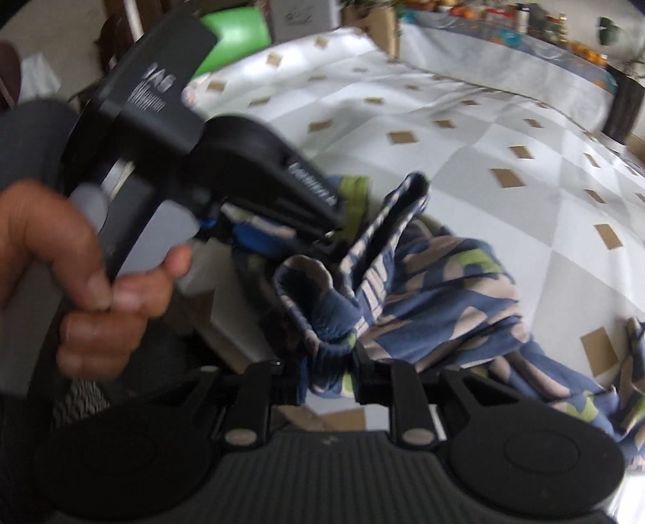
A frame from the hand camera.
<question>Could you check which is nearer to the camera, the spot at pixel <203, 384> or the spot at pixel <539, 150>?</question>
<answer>spot at pixel <203, 384></answer>
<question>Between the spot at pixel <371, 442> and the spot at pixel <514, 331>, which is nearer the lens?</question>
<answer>spot at pixel <371, 442></answer>
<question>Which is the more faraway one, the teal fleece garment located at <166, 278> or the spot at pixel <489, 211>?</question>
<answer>not in the image</answer>
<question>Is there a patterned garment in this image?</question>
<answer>yes</answer>
